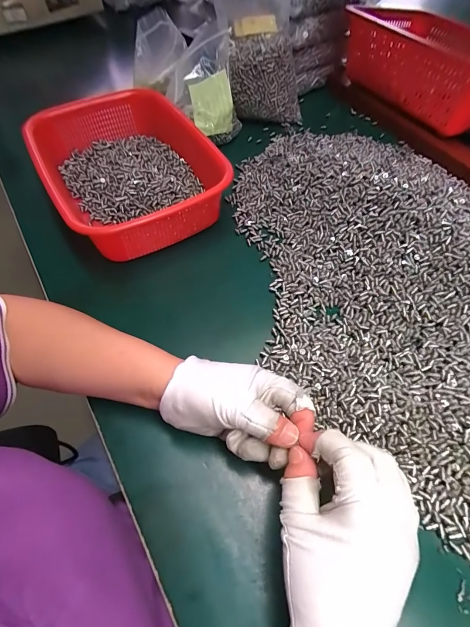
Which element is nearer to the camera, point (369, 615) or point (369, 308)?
point (369, 615)

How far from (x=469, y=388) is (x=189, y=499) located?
0.272 metres

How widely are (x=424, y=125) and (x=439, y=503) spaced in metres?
0.538

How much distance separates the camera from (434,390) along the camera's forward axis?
0.307 m

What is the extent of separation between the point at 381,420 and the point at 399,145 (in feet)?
1.514

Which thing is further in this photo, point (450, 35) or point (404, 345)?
point (450, 35)

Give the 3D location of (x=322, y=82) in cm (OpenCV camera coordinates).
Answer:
(16.6, -43.8, 62.6)

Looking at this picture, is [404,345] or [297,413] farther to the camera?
[404,345]

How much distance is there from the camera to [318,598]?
0.180 m

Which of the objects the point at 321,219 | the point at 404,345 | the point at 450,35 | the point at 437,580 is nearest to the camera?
the point at 437,580

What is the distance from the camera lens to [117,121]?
497mm

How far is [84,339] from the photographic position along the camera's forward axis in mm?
285

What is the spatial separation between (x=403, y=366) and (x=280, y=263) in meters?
0.177

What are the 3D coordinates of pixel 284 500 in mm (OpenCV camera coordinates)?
(32, 120, 212)

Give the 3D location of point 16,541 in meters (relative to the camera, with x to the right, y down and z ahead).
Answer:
(-0.139, 0.145, 0.210)

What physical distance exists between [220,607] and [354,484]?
0.148m

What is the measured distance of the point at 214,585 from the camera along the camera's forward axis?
0.810 ft

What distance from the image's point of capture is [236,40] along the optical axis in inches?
19.34

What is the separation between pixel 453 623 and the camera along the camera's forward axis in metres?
0.232

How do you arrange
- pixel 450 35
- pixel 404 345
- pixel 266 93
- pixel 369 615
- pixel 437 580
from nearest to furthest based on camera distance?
pixel 369 615
pixel 437 580
pixel 404 345
pixel 266 93
pixel 450 35

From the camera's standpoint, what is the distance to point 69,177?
47.7 cm

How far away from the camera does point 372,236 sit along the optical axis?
0.387 meters

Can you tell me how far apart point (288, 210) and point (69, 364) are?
326mm
